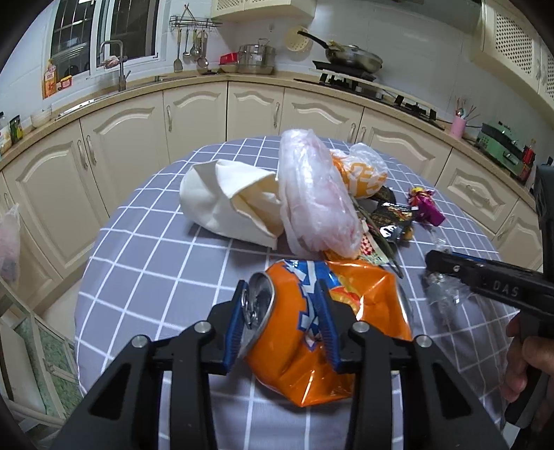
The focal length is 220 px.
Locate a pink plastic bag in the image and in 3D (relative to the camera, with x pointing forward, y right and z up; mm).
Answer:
(313, 194), at (141, 24, 20)

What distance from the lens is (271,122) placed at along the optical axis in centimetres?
107.1

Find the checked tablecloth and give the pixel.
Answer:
(156, 264)

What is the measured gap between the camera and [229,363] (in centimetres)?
6.1

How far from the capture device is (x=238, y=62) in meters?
1.245

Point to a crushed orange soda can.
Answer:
(278, 334)

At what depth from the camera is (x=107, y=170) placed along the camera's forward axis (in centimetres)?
75.0

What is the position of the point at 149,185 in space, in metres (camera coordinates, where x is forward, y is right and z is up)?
(0.248, -0.169, 0.054)

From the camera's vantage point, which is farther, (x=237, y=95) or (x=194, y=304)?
(x=237, y=95)

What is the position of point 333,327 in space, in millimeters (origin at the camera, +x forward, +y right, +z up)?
(76, 22, -40)

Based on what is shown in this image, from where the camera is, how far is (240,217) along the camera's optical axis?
162 millimetres

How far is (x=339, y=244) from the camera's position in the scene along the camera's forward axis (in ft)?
0.463

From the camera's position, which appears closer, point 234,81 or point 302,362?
point 302,362

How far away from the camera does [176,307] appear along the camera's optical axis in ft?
0.444

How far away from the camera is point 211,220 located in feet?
0.595

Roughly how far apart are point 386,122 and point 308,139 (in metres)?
0.798

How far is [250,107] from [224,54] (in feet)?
3.132

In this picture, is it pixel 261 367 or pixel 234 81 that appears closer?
pixel 261 367

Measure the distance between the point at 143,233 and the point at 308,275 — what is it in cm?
16.2

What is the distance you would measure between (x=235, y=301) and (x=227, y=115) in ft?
4.498
